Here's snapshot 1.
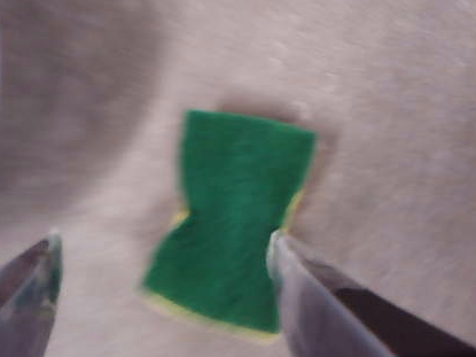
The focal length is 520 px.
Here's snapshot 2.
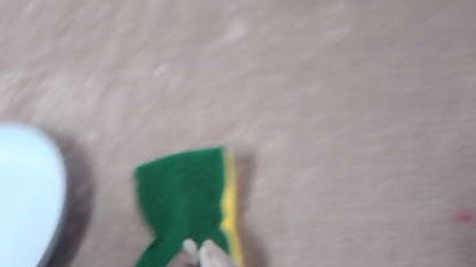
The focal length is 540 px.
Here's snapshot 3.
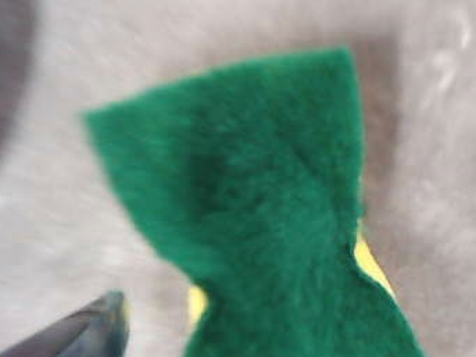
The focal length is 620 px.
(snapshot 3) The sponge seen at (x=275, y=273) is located 0.8in from the end effector's fingertips.
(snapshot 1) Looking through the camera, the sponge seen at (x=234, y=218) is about 9.8in away.
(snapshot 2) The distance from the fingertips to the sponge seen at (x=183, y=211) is 8.2in.
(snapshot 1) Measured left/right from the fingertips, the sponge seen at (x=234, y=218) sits 1.3in right.
